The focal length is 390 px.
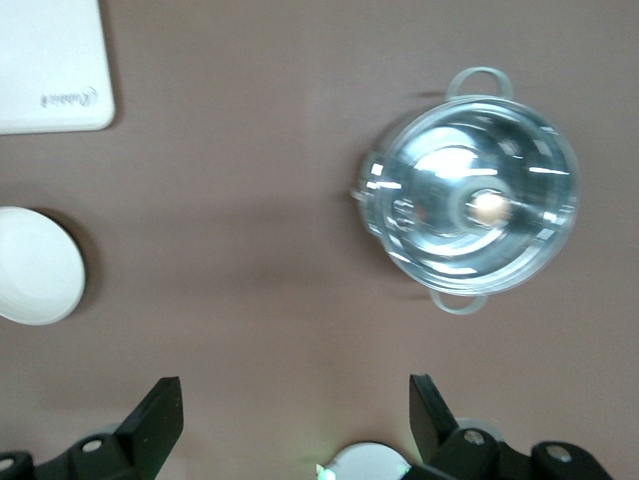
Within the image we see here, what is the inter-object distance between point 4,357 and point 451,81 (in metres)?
0.892

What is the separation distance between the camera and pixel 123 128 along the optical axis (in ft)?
1.921

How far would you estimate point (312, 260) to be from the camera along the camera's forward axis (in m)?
0.627

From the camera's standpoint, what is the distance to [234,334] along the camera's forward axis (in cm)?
66.5

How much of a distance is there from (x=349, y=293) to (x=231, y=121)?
327mm

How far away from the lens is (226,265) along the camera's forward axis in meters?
0.634

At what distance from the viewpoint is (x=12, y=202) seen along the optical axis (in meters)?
0.622

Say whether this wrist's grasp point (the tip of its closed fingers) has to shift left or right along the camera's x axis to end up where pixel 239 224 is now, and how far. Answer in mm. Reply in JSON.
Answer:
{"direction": "left", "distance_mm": 121}

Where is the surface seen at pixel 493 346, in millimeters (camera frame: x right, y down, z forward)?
(292, 178, 653)

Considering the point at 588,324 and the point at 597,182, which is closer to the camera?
the point at 597,182

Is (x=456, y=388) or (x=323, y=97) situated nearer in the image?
(x=323, y=97)

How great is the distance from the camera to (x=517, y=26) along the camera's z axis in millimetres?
532

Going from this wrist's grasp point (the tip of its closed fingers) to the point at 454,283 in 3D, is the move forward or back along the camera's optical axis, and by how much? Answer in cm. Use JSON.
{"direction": "forward", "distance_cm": 34.0}

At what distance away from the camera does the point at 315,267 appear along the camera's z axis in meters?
0.630

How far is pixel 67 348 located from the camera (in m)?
0.685

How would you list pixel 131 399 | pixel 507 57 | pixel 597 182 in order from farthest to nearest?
1. pixel 131 399
2. pixel 597 182
3. pixel 507 57

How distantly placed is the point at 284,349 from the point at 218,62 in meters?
0.467

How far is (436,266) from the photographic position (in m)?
0.522

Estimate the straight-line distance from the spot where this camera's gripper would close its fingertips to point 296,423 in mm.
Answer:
607

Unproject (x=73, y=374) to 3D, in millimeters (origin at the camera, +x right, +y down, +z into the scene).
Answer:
(-453, 242, 697)

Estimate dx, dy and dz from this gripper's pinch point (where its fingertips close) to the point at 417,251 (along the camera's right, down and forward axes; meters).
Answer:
(0.141, -0.046, 0.364)

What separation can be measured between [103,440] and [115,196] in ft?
1.927

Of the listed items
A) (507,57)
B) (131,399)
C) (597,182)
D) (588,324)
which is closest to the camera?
(507,57)

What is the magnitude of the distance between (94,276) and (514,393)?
75.3 centimetres

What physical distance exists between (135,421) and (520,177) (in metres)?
0.527

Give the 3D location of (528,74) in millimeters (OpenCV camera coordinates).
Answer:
(295, -238, 546)
